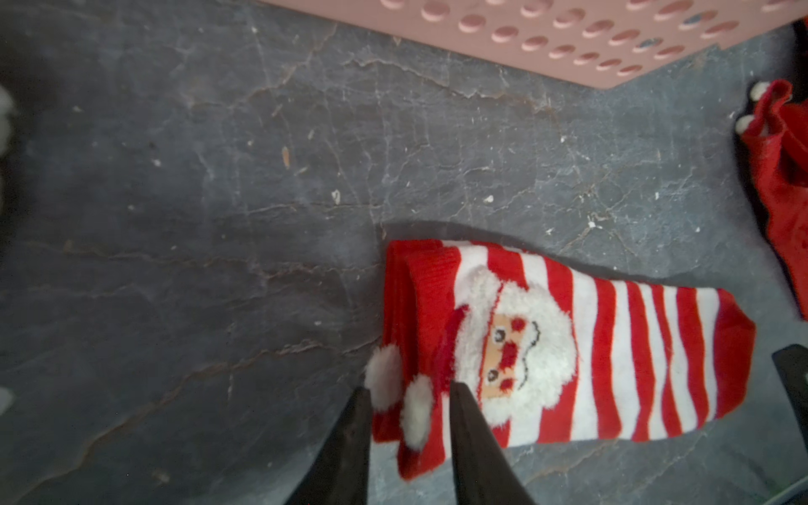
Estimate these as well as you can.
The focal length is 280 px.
Prompt: As the wrist camera sees it, which direction, right or left, brings the gripper toward contact with the red-and-white striped sock at pixel (585, 358)?
Response: Right

Prompt: Does moving the pink perforated basket at pixel (593, 43) to the image centre require increasing its x-coordinate?
Response: No

